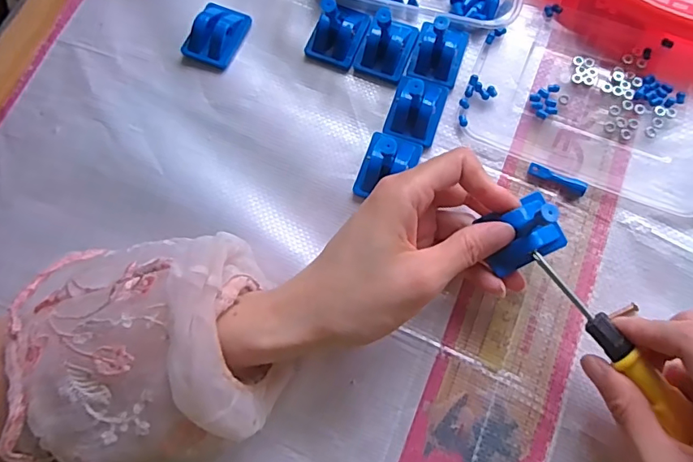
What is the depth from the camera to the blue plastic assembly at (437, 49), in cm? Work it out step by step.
Edge pixels: (447, 20), (427, 80)
True size across the line of sight ≈ 4.2 cm
Apparent size = √((447 - 427)² + (80 - 20)²) = 63 px
Focal length ≈ 500 px
Depth = focal length · true size / apparent size = 500 · 4.2 / 63 = 33.3 cm
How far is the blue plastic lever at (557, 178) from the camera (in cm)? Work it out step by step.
Edge pixels: (527, 170), (586, 193)
True size across the line of sight ≈ 4.0 cm
Apparent size = √((586 - 527)² + (193 - 170)²) = 63 px
Depth = focal length · true size / apparent size = 500 · 4.0 / 63 = 31.7 cm
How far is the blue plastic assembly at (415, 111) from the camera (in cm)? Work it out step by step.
Edge pixels: (425, 79), (405, 139)
True size across the line of sight ≈ 4.1 cm
Apparent size = √((425 - 405)² + (139 - 79)²) = 63 px
Depth = focal length · true size / apparent size = 500 · 4.1 / 63 = 32.5 cm
